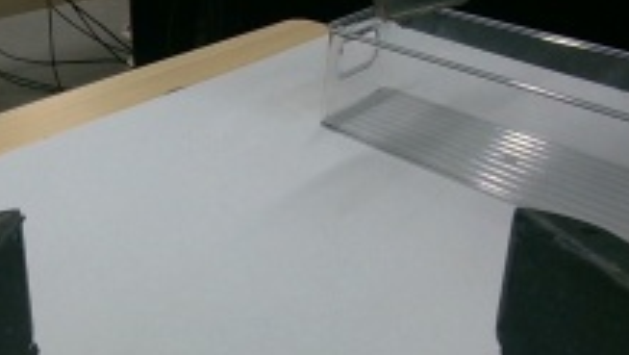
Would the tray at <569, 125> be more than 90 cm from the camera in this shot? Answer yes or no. no
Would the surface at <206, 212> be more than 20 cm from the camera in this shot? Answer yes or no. yes
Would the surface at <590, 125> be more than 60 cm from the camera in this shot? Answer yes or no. no
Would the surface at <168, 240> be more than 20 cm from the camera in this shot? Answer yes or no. yes
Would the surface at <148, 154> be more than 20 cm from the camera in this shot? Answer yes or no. yes
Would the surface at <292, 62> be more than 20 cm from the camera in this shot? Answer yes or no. yes
